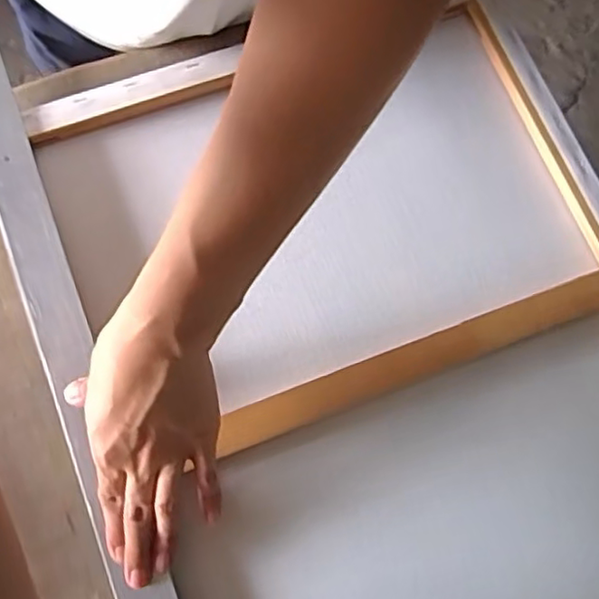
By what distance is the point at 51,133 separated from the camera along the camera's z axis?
0.514m

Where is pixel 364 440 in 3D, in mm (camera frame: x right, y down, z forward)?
(49, 107, 462)

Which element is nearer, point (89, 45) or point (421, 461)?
point (421, 461)

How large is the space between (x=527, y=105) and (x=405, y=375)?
0.254 meters

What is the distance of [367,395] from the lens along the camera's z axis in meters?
0.471

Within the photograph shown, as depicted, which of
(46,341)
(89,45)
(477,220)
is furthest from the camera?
(89,45)

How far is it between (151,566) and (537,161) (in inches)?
17.07

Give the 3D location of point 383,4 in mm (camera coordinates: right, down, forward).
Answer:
(33, -116, 257)

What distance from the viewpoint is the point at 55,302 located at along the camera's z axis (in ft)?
1.525

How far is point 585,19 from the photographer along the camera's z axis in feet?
5.067

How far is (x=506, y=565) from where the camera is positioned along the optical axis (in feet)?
1.419

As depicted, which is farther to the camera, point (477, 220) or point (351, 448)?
point (477, 220)

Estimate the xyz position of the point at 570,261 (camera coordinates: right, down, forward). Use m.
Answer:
(0.216, -0.028, 0.498)

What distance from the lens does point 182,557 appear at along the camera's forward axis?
422 mm

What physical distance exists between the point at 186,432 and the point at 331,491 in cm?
13.1

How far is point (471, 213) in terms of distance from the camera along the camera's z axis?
516 mm

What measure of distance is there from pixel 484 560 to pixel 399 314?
7.50 inches

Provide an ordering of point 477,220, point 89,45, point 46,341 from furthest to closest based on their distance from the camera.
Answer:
point 89,45 → point 477,220 → point 46,341

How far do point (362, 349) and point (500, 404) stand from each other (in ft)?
0.371

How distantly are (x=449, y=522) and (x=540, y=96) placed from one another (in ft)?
1.167

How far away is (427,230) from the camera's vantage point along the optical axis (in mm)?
512

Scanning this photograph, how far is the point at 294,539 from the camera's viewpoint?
43.6 centimetres
